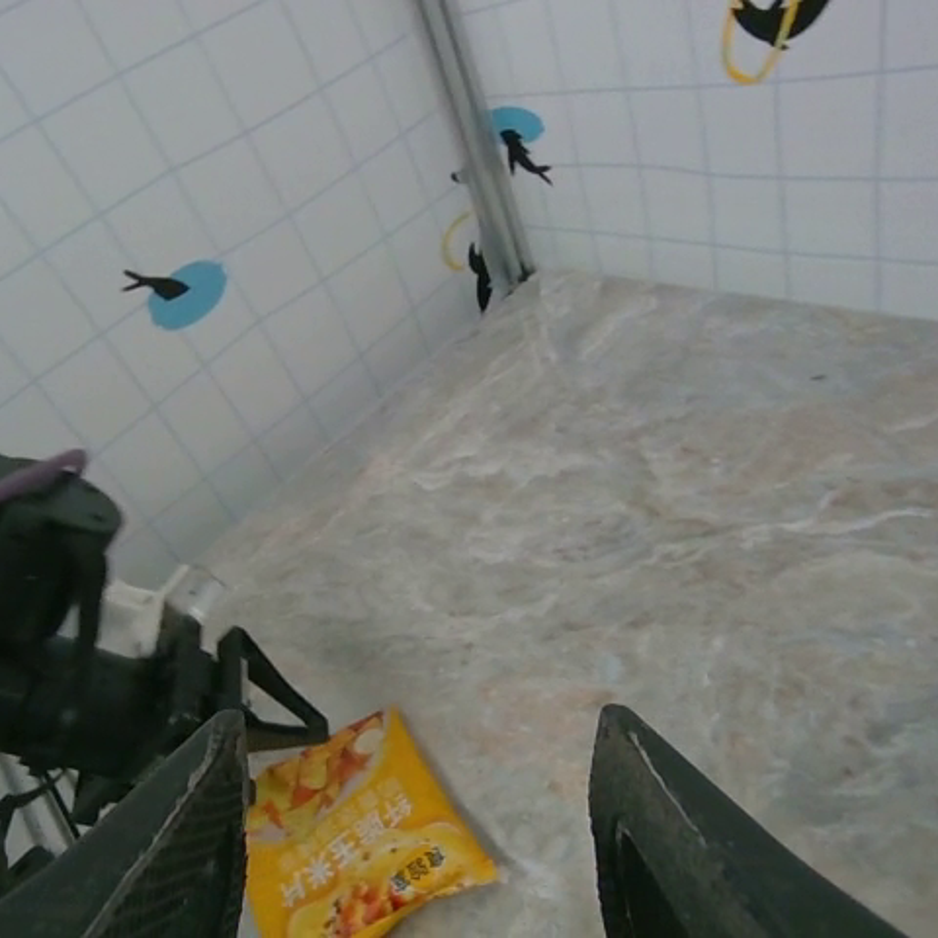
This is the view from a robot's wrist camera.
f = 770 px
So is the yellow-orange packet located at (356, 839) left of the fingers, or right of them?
left
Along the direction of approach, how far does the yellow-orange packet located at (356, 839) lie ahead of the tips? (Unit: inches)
8.9
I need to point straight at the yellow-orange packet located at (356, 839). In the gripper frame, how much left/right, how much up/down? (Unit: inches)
1.3 left; 12.0 down
